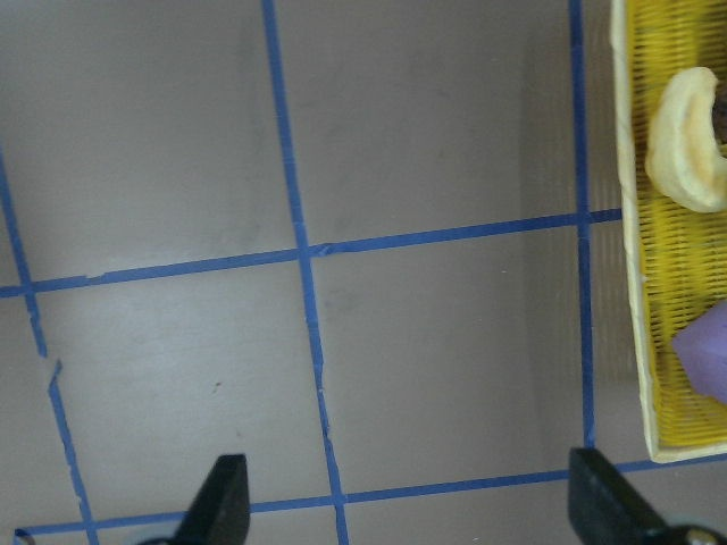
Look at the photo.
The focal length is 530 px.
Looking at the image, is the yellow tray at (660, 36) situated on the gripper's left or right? Right
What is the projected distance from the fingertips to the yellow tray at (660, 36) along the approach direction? Approximately 27.2 cm
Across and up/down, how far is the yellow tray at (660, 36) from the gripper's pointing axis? 21.4 cm right, 21.5 cm up
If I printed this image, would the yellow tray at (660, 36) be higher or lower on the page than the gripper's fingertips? Higher
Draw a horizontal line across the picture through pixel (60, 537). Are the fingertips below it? No
